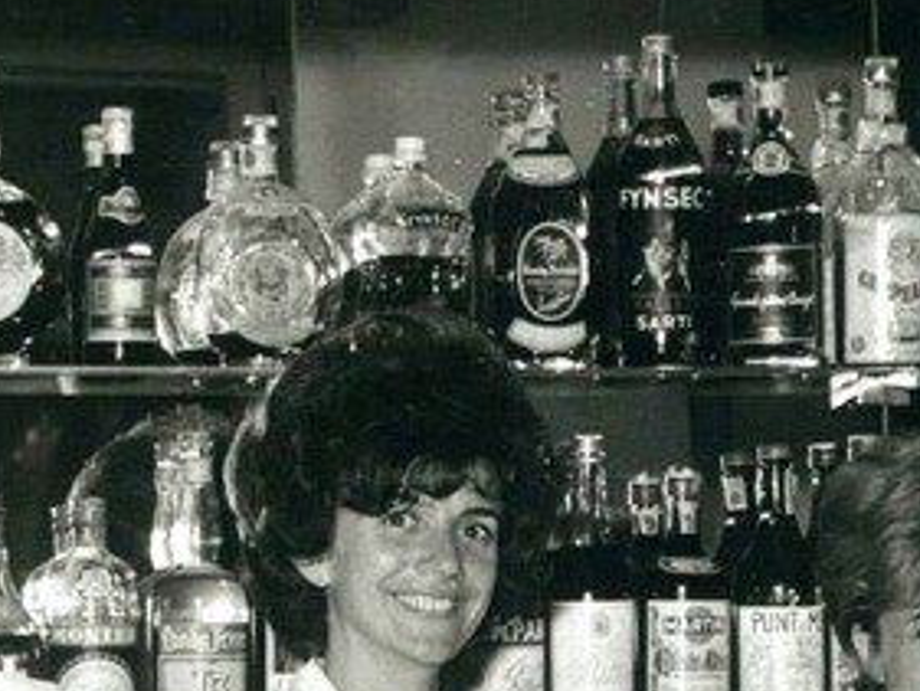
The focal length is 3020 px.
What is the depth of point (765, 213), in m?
3.27
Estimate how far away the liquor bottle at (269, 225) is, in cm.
316.4
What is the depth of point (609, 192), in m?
3.35
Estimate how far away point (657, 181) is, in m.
3.29
